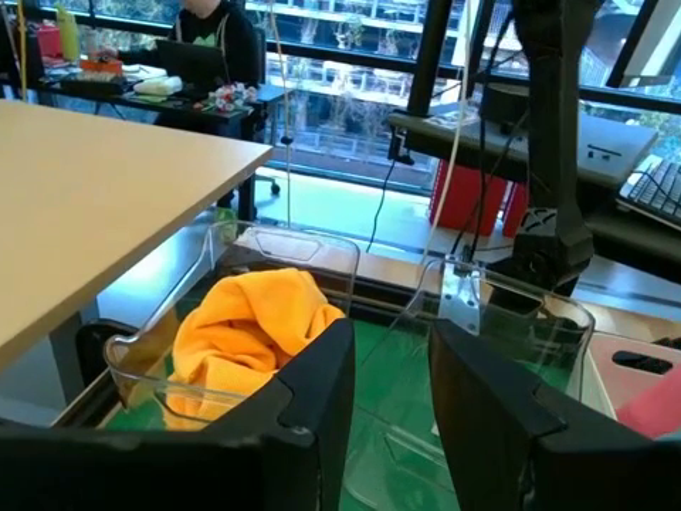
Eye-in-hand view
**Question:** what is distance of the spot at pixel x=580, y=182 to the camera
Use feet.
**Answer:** about 2.5 feet

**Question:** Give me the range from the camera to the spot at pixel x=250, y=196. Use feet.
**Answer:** about 7.0 feet

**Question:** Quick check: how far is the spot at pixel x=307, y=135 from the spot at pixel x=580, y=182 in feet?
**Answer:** about 8.9 feet

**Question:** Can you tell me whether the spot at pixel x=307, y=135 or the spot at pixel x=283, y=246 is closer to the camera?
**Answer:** the spot at pixel x=283, y=246

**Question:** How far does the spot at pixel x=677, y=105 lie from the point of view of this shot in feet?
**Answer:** about 9.5 feet

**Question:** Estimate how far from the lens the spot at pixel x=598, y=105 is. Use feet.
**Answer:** about 9.5 feet

